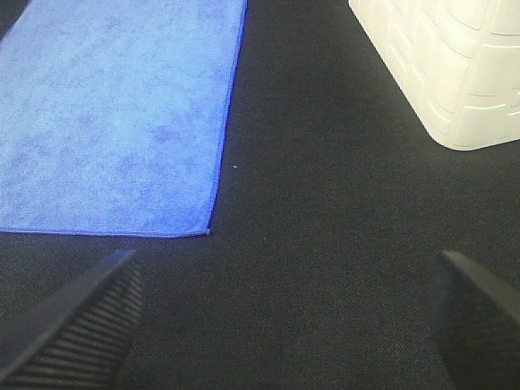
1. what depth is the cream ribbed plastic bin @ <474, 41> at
312mm
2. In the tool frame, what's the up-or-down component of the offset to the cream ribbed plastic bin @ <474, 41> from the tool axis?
up by 42mm
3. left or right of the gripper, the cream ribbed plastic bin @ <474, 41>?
right
